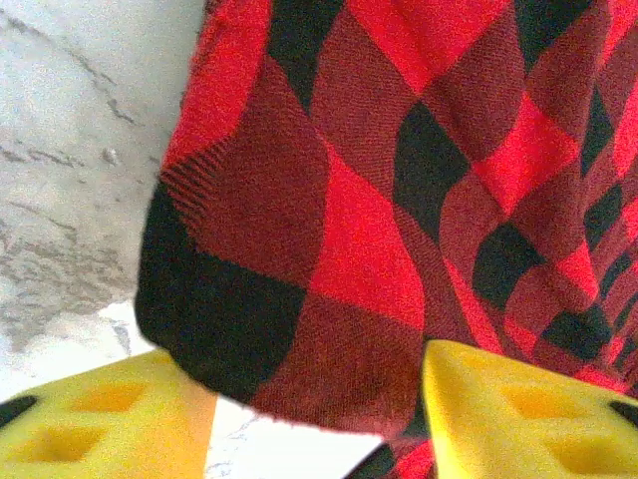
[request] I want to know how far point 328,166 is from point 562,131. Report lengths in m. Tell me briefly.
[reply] Close to 0.116 m.
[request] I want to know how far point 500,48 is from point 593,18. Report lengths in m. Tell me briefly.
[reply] Close to 0.051 m.
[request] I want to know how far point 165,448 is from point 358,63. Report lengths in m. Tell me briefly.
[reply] Close to 0.103 m.
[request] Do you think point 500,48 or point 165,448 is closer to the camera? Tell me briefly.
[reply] Point 165,448 is in front.
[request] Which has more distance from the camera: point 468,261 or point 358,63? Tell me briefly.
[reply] Point 468,261 is the farther one.
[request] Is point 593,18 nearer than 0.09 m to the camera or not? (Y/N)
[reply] N
